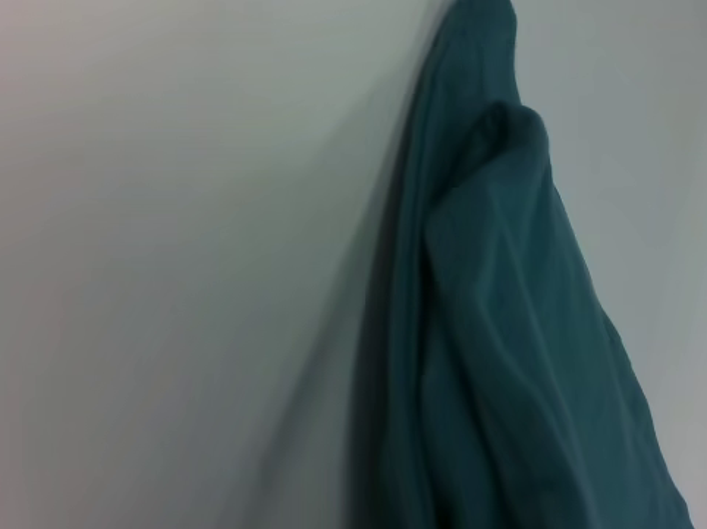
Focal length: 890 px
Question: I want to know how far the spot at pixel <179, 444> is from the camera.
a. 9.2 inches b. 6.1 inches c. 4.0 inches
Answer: b

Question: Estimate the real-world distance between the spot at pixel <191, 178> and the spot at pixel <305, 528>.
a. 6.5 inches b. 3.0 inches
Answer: b

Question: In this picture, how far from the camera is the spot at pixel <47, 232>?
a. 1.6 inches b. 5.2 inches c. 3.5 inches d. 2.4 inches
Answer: b

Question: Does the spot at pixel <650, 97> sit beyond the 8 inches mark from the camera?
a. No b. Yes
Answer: b

